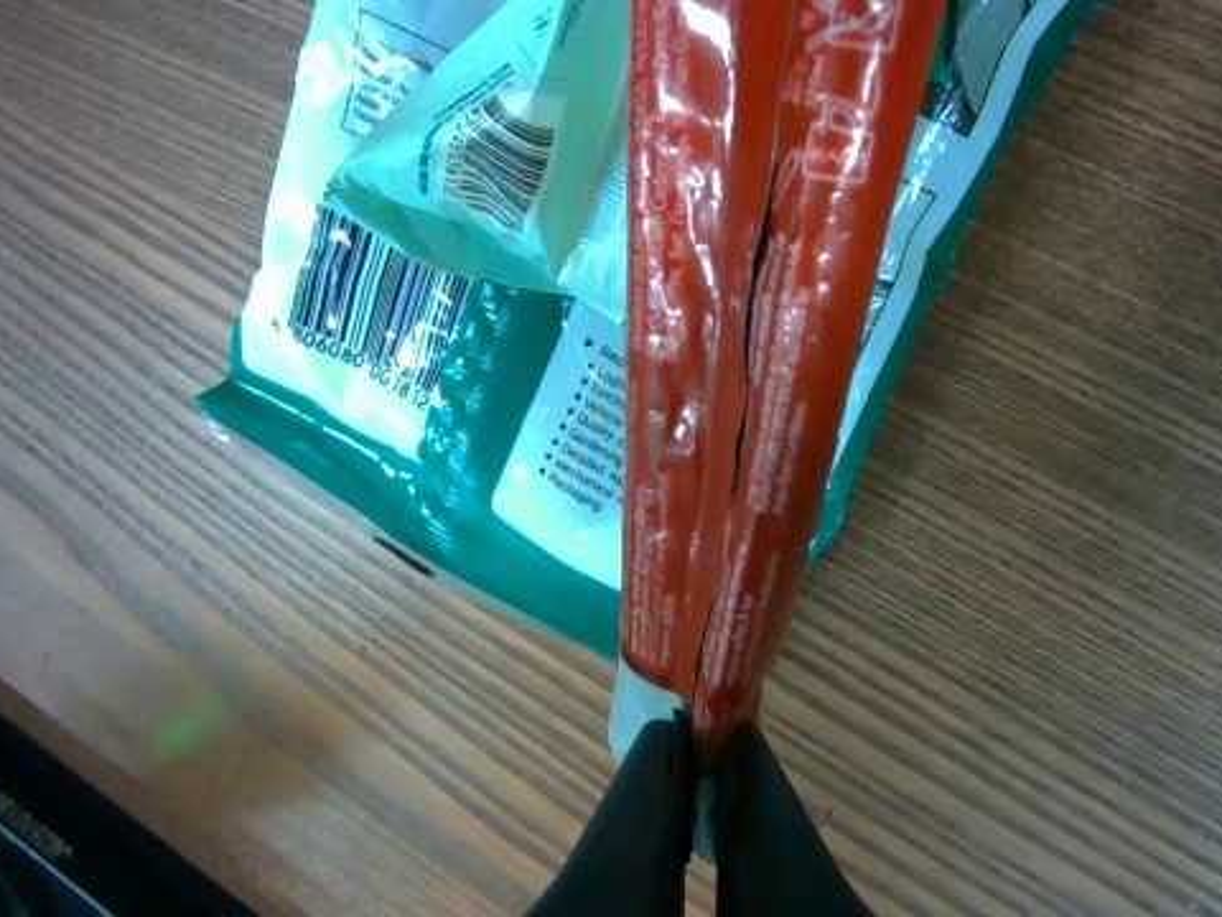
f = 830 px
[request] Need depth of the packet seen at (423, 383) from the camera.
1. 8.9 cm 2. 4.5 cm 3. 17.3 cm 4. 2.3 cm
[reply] 3
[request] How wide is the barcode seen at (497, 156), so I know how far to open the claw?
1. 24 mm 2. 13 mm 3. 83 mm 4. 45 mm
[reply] 2
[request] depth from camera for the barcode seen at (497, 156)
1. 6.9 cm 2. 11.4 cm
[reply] 2
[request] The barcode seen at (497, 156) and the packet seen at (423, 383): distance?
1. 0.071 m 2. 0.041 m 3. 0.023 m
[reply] 1
